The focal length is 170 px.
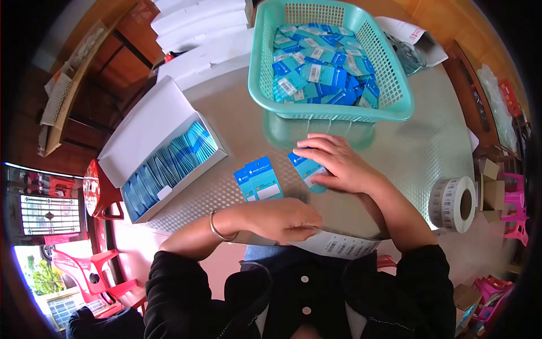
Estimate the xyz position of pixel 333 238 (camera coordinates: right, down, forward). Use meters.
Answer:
(0.101, 0.103, 0.261)

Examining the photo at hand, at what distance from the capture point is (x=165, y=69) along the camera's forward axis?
32.2cm

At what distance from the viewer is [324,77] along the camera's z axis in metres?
0.295

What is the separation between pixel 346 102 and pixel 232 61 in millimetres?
254

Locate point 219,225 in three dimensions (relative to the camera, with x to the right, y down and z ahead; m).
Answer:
(-0.077, 0.074, 0.243)

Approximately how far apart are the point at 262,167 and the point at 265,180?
25 mm

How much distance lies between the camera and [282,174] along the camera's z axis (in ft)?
1.067

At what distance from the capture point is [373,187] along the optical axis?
0.826 ft

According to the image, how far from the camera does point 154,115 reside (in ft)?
0.897

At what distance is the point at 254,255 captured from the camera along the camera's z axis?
402 mm

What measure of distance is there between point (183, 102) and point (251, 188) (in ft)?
0.700

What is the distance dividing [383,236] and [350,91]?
0.324 meters

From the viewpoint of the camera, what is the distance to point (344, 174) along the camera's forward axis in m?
0.267

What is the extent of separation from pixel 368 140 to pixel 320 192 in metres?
0.205

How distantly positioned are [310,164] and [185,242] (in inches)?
10.42

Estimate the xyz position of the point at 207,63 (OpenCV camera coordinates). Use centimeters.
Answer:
(-14.5, -25.1, 31.0)

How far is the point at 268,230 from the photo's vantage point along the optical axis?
22.9 cm

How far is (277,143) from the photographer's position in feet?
1.420
